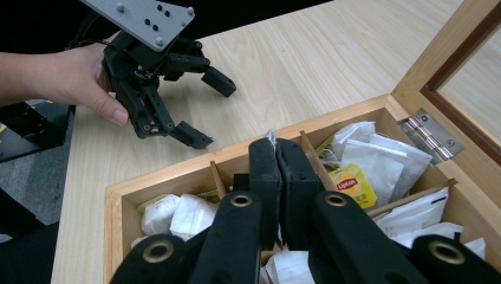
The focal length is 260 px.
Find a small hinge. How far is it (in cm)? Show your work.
Pixel: (431, 139)
Edge pixels: (411, 117), (450, 156)
Span in the image = √((450 − 411)² + (156 − 117)²) = 55 px
Physical span ≈ 3.6 cm
Depth = focal length × physical span / span in the image = 260 × 3.6 / 55 = 17.0 cm
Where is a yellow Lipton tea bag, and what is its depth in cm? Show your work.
Pixel: (349, 178)
Edge pixels: (342, 167), (364, 207)
Span in the image = √((364 − 342)² + (207 − 167)²) = 46 px
Physical span ≈ 3.1 cm
Depth = focal length × physical span / span in the image = 260 × 3.1 / 46 = 17.5 cm
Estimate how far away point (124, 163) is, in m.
0.29
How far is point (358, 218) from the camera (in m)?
0.06
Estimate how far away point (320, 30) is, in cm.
38.4
